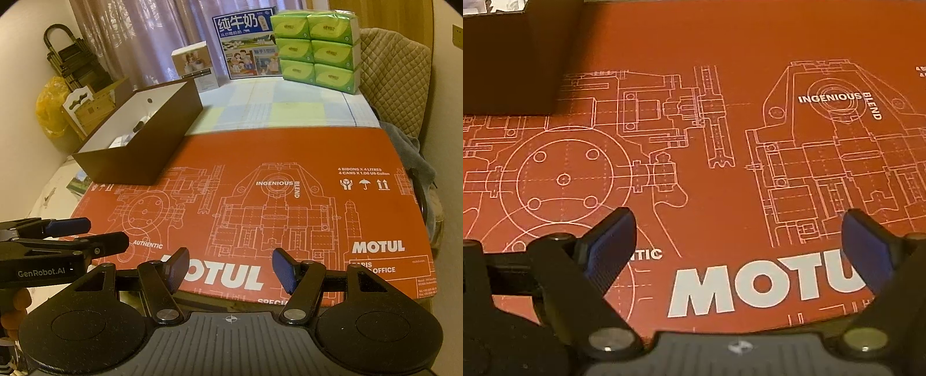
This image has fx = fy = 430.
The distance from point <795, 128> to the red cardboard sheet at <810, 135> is 0.016 metres.
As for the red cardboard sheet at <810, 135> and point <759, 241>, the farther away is the red cardboard sheet at <810, 135>.
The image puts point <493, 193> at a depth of 0.342 metres.
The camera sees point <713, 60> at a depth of 0.436 metres.
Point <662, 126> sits 0.386 metres from the camera.
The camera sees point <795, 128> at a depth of 0.387 metres.
